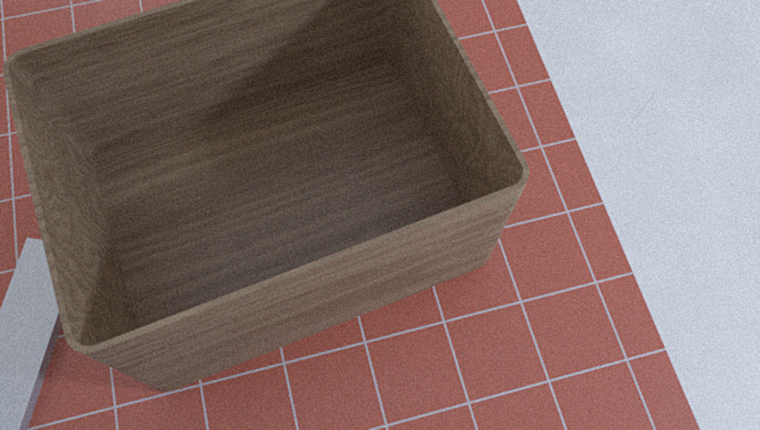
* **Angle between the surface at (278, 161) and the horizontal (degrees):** 0
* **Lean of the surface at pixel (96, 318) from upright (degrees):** 0
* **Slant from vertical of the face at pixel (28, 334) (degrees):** 90
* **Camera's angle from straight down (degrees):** 23
